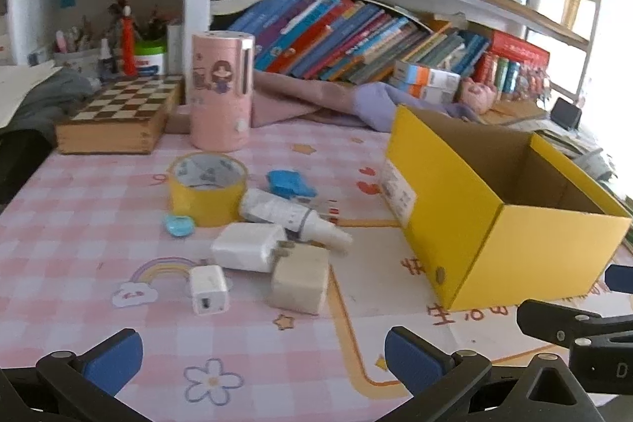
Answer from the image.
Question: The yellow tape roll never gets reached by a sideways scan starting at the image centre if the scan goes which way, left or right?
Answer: Right

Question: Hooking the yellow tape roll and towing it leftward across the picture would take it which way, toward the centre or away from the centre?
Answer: Away from the centre

